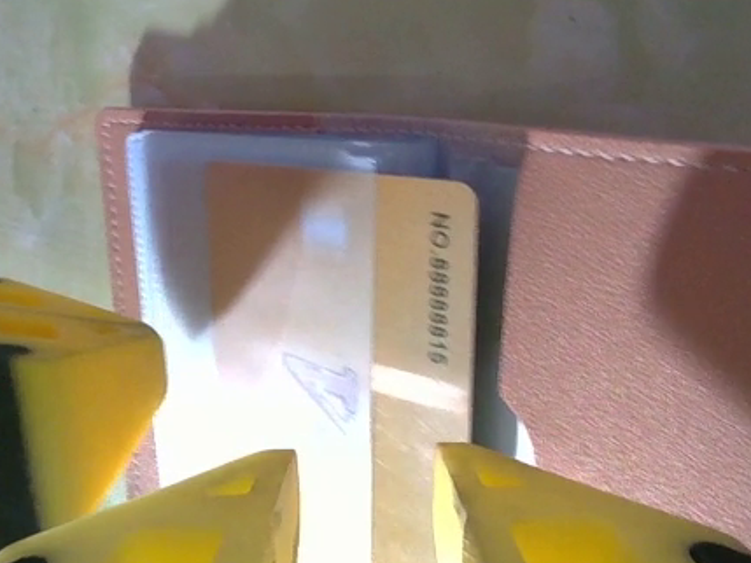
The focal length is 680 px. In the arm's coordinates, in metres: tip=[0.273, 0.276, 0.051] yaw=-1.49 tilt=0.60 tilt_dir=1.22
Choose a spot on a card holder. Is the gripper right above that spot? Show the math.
Card holder: at (692, 308)
Spot straight below the gripper: (437, 411)
Error right in the picture ≈ 0.036 m
Error up in the picture ≈ 0.021 m
Picture right, in the arm's axes = (cos(yaw), sin(yaw)) = (cos(-1.49), sin(-1.49)) = (0.081, -0.997)
Picture up, in the arm's axes = (-sin(yaw), cos(yaw)) = (0.997, 0.081)
Move = error right × picture right + error up × picture up = 0.036 × (0.081, -0.997) + 0.021 × (0.997, 0.081) = (0.024, -0.034) m
Goal = tip + move = (0.273, 0.276) + (0.024, -0.034) = (0.297, 0.242) m
Distance to move = √(0.024² + (-0.034)²) = 0.042 m
Lined up (within 0.02 m)? 0.042 ≥ 0.02, so no
